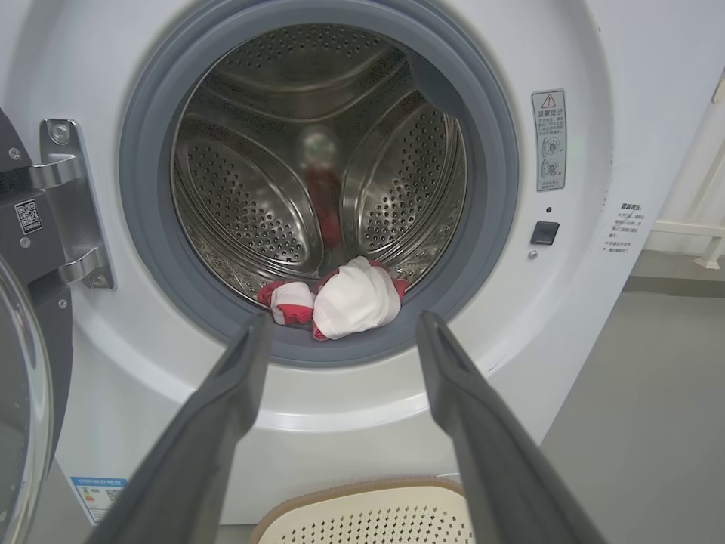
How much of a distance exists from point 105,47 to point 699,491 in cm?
98.7

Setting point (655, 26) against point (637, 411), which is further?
point (637, 411)

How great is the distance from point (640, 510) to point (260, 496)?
588mm

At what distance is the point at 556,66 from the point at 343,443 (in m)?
0.410

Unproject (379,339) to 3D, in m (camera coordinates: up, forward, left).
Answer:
(-0.070, 0.378, -0.017)

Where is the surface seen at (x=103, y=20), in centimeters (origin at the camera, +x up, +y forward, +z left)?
(16.1, 21.4, 16.5)

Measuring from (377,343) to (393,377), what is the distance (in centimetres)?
5.1

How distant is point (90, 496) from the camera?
16.31 inches

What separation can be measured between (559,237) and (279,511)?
403 mm

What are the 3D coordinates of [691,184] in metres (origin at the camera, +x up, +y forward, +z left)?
(0.280, 1.180, -1.055)

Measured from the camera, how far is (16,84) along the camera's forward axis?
0.697 ft

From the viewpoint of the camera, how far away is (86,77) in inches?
9.00

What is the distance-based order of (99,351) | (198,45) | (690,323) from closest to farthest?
(198,45) → (99,351) → (690,323)

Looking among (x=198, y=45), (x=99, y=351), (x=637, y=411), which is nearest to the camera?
(x=198, y=45)

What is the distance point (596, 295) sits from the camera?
1.182 feet

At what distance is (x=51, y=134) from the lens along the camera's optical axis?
0.238m

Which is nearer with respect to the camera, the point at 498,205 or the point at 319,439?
the point at 498,205

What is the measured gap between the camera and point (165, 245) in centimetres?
29.7

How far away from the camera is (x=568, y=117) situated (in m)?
0.290

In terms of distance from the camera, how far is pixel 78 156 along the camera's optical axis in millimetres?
248

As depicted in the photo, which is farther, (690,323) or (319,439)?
(690,323)

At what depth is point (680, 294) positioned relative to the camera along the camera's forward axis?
48.22 inches

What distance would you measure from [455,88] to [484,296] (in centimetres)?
19.4
